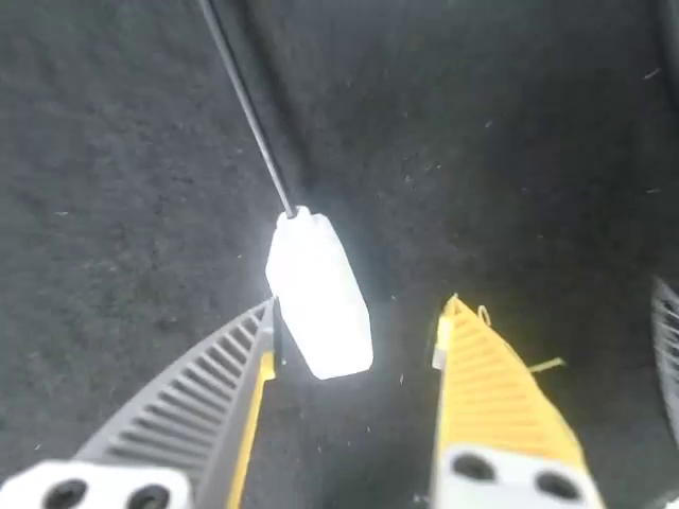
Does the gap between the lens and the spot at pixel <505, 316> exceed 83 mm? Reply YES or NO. YES.
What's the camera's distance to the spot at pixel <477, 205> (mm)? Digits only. 160
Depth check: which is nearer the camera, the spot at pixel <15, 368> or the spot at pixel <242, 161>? spot at pixel <242, 161>
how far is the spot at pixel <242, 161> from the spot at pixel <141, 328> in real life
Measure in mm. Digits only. 78
